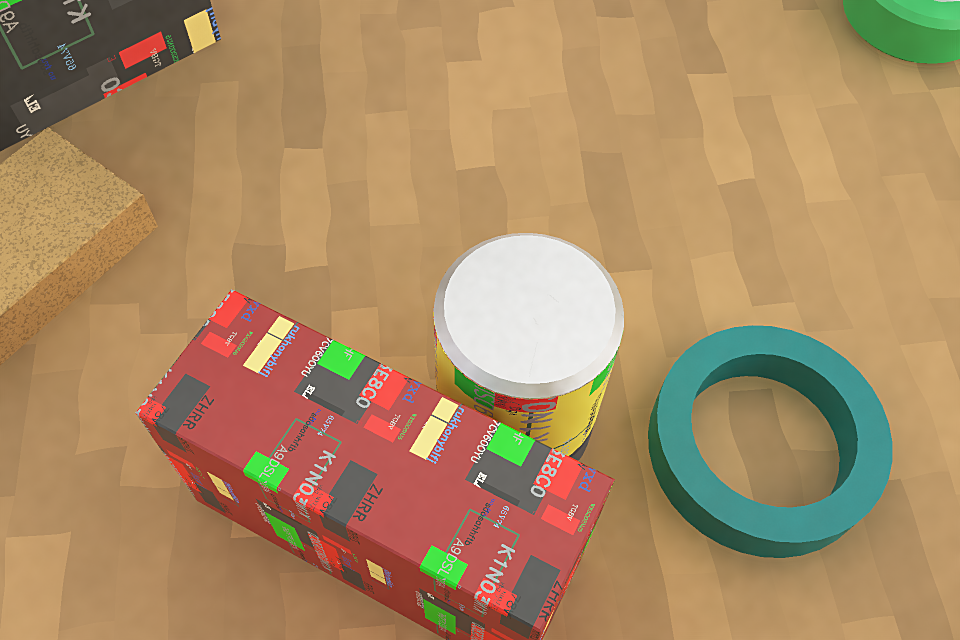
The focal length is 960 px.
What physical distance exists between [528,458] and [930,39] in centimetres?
39.5

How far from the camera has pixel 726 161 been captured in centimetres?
54.8

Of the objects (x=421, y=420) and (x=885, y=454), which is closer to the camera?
(x=421, y=420)

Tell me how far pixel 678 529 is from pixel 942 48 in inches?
13.54

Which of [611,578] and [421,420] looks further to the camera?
[611,578]

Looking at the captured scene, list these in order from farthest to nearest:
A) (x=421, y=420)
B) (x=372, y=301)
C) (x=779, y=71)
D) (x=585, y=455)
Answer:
(x=779, y=71)
(x=372, y=301)
(x=585, y=455)
(x=421, y=420)

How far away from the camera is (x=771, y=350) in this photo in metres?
0.460

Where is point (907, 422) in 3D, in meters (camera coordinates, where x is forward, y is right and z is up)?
(0.470, 0.209, -0.050)

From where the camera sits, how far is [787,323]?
49.6 centimetres

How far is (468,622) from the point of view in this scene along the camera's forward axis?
36.2 cm

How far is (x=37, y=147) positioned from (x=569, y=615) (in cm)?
35.8

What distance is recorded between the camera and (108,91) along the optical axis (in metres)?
0.556

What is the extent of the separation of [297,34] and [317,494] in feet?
1.137

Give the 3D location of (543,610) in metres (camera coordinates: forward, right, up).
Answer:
(0.323, 0.021, -0.097)

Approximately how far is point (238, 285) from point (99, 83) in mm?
156

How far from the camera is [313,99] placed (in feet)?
1.846

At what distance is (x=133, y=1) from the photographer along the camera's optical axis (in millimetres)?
524

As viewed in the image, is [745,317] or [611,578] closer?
[611,578]

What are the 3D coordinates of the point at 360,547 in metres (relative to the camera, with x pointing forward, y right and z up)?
(0.350, -0.044, -0.083)

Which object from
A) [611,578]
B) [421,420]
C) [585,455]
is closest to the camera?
[421,420]

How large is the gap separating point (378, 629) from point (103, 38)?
0.350 m

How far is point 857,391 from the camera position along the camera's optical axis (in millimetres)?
451

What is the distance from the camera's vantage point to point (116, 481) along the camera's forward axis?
0.445 meters
